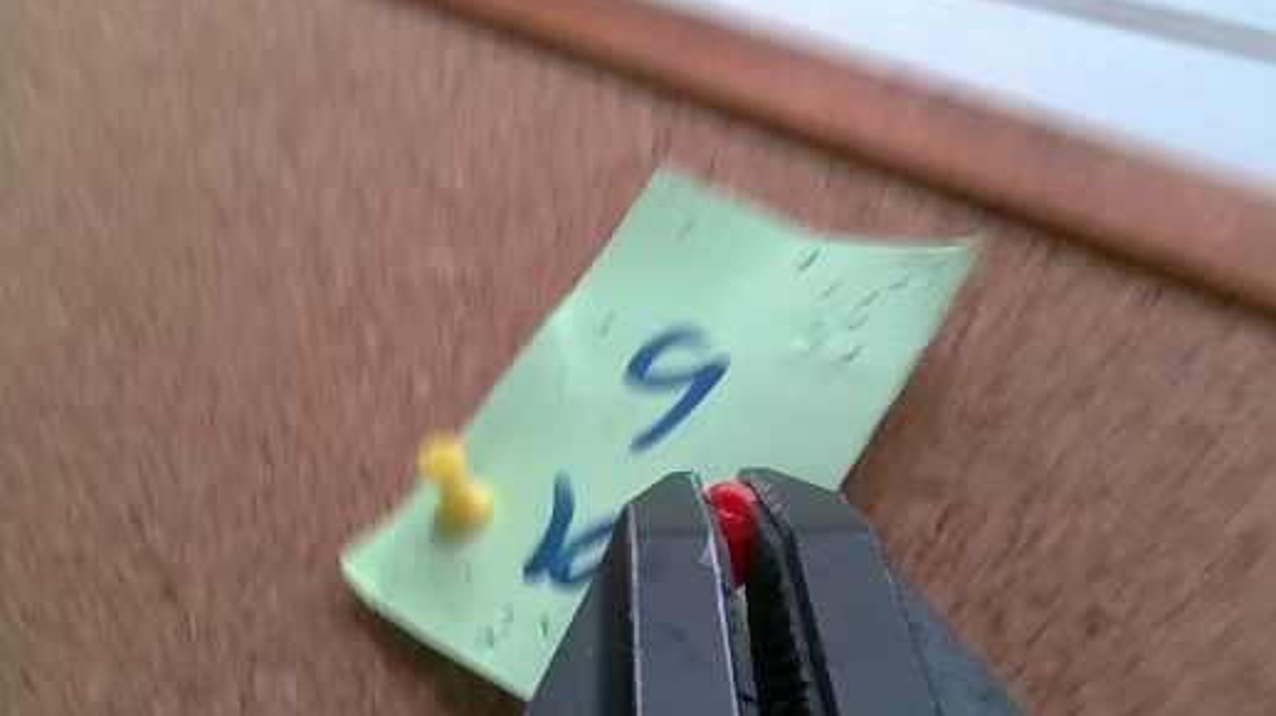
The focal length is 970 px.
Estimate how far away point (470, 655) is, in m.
0.119
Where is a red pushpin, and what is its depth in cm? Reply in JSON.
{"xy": [729, 499], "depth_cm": 9.6}
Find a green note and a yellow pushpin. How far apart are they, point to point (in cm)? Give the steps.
Green note: at (729, 339), depth ≈ 13.7 cm
Yellow pushpin: at (467, 502), depth ≈ 12.6 cm
Difference across the image ≈ 4.2 cm
Depth difference = 13.7 - 12.6 = 1.1 cm
Straight-line distance = sqrt(difference across the image^2 + depth difference^2) = sqrt(4.2^2 + 1.1^2) = 4.3 cm
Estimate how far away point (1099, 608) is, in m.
0.110
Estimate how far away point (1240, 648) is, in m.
0.105
